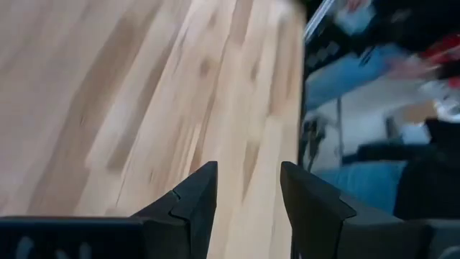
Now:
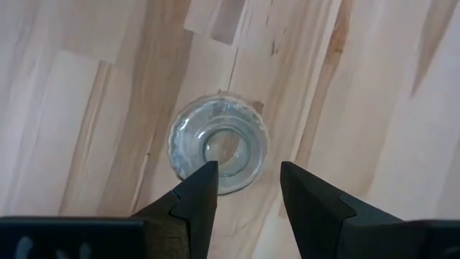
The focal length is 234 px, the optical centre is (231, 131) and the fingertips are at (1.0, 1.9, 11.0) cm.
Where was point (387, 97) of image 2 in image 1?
[227, 208]
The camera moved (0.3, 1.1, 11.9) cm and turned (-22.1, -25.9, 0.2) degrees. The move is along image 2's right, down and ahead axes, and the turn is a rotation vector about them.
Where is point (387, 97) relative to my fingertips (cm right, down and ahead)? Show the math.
Same point in image 1: (227, 208)
Lens distortion: too large to triangulate
Depth ≈ 23.3 cm
Right of the camera ≈ 15.8 cm
Down from the camera ≈ -3.4 cm
Offset = (right, down, depth) - fingertips = (15.8, -3.4, 23.3) - (1.0, 1.9, 11.0) = (14.8, -5.3, 12.3) cm
Between the fingers? no
